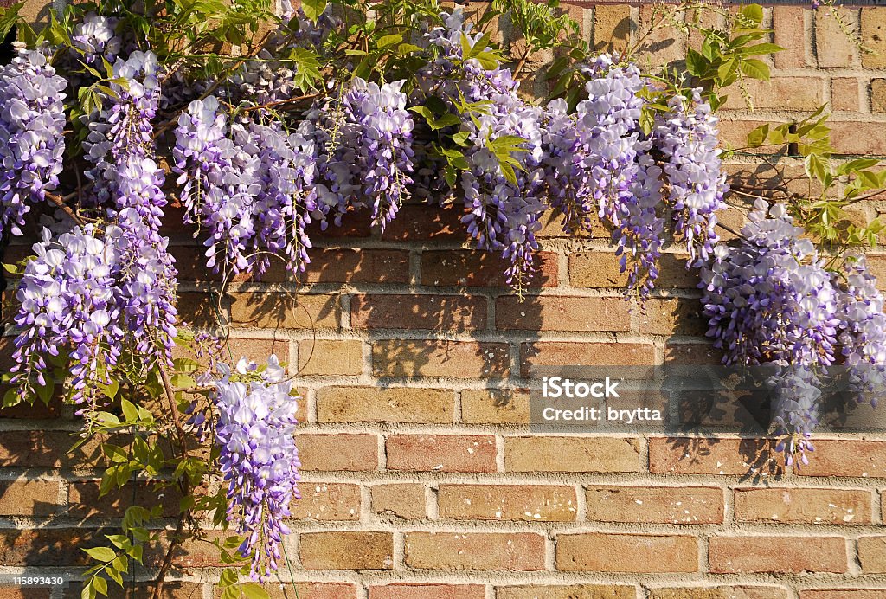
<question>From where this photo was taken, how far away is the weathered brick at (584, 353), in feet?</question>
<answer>About 5.5 ft</answer>
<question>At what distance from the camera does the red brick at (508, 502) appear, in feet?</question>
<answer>About 5.4 ft</answer>
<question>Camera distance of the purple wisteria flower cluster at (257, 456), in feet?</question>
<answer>About 4.8 ft</answer>
